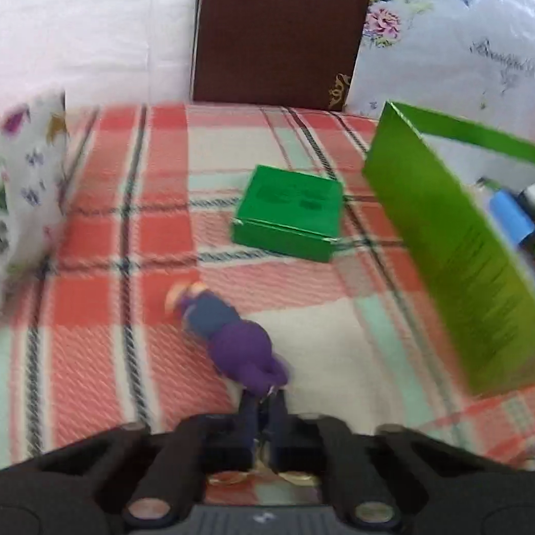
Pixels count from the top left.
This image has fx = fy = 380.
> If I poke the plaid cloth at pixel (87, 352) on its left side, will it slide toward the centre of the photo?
yes
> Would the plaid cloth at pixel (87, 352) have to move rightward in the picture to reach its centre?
yes
